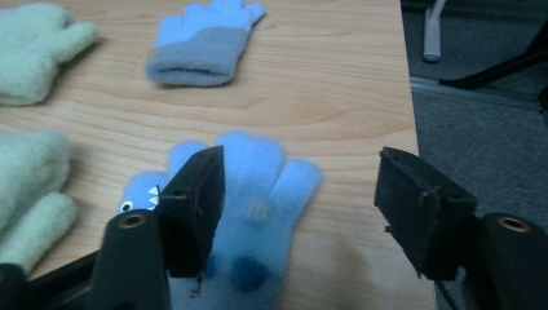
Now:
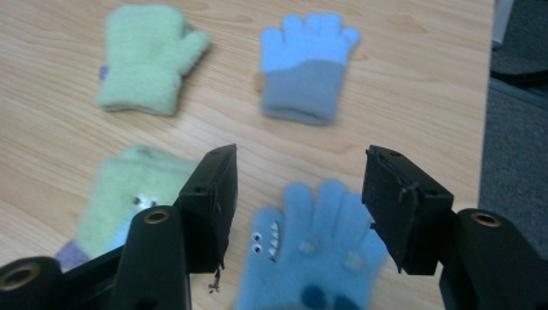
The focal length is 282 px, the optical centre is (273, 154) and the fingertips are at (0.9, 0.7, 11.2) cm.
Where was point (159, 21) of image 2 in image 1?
[35, 15]
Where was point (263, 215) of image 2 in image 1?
[138, 183]
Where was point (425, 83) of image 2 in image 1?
[338, 36]
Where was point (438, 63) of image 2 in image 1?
[350, 20]
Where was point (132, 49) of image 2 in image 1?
out of view
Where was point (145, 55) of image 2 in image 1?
[10, 44]
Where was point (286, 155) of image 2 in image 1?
[180, 120]
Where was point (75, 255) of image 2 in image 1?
out of view
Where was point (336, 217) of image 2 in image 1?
[236, 165]
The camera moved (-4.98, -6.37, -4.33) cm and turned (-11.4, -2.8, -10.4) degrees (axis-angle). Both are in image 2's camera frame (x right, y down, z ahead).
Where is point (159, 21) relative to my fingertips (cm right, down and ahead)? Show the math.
In image 1: (35, 15)
Lens distortion: small
Corrected for the turn = (35, 15) rotated by (11.4, 2.8, 10.4) degrees = (62, -102)
Disparity in y = -102 - 21 = -123 px
Pixels from centre = -102 - 154 = -256 px
Depth = (focal length * move down - pixels from centre * move ahead) / disparity = (282 * (-6.37) - (-256) * (-4.33)) / (-123) = (-1796.34 - 1108.48) / (-123) = -2904.82 / (-123) = 23.6 cm
Right of the camera ≈ -9.7 cm
Down from the camera ≈ -11.3 cm
Offset = (right, down, depth) - fingertips = (-9.7, -11.3, 23.6) - (0.9, 0.7, 11.2) = (-10.6, -12.0, 12.4) cm
Would closing now pinch that exact spot? no
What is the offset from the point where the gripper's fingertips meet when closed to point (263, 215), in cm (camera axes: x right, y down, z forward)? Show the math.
In image 1: (138, 183)
Lens distortion: small
Corrected for the turn = (138, 183) rotated by (11.4, 2.8, 10.4) degrees = (156, 104)
Disparity in y = 104 - 215 = -111 px
Pixels from centre = 104 - 154 = -50 px
Depth = (focal length * move down - pixels from centre * move ahead) / disparity = (282 * (-6.37) - (-50) * (-4.33)) / (-111) = (-1796.34 - 216.5) / (-111) = -2012.84 / (-111) = 18.1 cm
Right of the camera = (x - centre x) * depth / focal length = (263 - 273) * 18.1 / 282 = -0.6 cm
Down from the camera = (y - centre y) * depth / focal length = (215 - 154) * 18.1 / 282 = 3.9 cm
Offset = (right, down, depth) - fingertips = (-0.6, 3.9, 18.1) - (0.9, 0.7, 11.2) = (-1.5, 3.2, 6.9) cm
Would closing now pinch that exact spot? no
